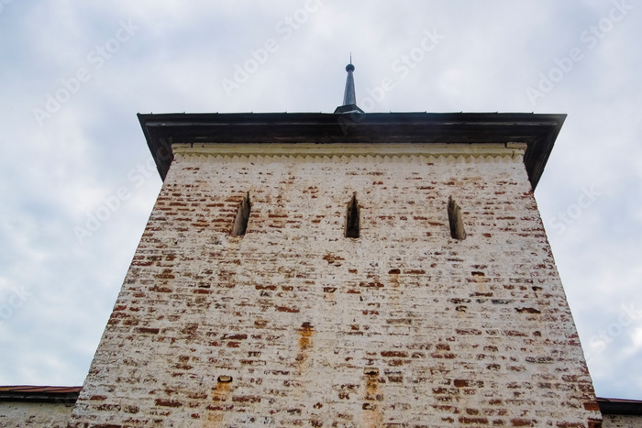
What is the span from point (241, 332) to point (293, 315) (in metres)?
0.61

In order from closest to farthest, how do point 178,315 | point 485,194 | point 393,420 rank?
point 393,420
point 178,315
point 485,194

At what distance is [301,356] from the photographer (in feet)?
16.4

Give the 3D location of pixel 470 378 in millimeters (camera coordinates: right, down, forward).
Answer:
(1525, 1679, 4759)

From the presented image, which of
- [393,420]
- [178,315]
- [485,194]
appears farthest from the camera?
[485,194]

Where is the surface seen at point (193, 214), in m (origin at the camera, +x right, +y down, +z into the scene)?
(-1.75, 0.00, 6.54)

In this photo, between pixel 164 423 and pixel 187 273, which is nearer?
pixel 164 423

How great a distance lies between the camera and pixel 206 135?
7.68 meters

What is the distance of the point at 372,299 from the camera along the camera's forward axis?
5.44 meters

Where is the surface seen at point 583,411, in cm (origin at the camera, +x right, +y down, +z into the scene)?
(255, 192, 452)

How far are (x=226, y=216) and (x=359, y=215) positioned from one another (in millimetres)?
1800

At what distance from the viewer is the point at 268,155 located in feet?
24.3

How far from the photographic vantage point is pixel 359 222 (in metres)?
6.38

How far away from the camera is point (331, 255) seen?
233 inches

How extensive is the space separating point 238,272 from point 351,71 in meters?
7.46

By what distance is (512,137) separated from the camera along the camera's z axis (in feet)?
23.9

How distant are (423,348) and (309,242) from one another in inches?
77.2

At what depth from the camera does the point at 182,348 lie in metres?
5.13

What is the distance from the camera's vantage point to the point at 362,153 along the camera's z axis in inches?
288

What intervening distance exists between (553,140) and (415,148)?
217 cm

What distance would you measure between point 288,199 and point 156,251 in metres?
1.89

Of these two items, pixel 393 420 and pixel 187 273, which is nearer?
pixel 393 420

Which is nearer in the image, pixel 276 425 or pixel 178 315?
pixel 276 425
